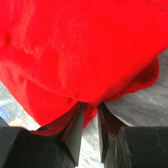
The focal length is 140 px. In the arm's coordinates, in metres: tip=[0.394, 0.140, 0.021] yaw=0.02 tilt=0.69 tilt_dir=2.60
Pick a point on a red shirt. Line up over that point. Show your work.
Red shirt: pixel (78, 46)
Spot straight below the gripper: (90, 102)
Error right in the picture ≈ -0.005 m
Error up in the picture ≈ 0.059 m
Picture right, in the arm's axes = (cos(yaw), sin(yaw)) = (cos(0.02), sin(0.02)) = (1.000, 0.020)
Picture up, in the arm's axes = (-sin(yaw), cos(yaw)) = (-0.020, 1.000)
Move = error right × picture right + error up × picture up = -0.005 × (1.000, 0.020) + 0.059 × (-0.020, 1.000) = (-0.006, 0.059) m
Goal = tip + move = (0.394, 0.140) + (-0.006, 0.059) = (0.388, 0.199) m
Length of the move = √((-0.006)² + 0.059²) = 0.059 m
Lined up before the move (within 0.02 m)? 0.059 ≥ 0.02, so no
